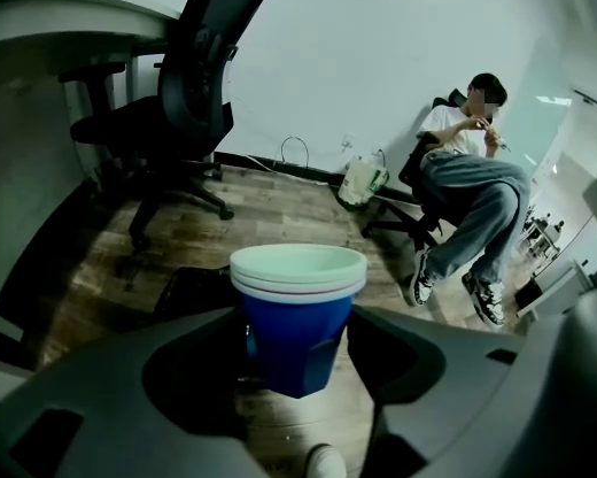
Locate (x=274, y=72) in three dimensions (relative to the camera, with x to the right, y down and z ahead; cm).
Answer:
(-12.9, -89.4, 70.0)

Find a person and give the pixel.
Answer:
(467,177)

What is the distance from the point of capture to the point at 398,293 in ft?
2.542

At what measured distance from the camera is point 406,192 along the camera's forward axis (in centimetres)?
143.2

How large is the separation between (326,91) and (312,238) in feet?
2.842

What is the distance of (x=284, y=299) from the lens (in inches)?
2.49

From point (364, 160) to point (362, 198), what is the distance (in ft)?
1.054

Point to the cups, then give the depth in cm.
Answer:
(293, 325), 6.9 cm

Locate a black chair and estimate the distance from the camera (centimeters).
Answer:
(191, 103), 38.1 centimeters

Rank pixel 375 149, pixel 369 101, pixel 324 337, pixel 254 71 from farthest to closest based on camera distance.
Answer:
pixel 375 149, pixel 369 101, pixel 254 71, pixel 324 337

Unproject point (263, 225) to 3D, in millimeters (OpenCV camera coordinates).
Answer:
(-170, -63, 830)

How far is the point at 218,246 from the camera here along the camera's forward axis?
0.685 meters

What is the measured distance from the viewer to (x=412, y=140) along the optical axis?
1.050 metres

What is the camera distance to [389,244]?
101.3 cm

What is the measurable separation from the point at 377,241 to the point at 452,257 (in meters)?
0.462

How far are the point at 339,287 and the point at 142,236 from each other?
2.659ft

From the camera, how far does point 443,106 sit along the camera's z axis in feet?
2.206

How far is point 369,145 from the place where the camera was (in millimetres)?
1085

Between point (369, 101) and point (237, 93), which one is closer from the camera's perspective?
point (237, 93)

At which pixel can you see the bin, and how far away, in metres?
(191, 287), 0.322 metres

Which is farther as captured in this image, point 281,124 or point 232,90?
point 281,124
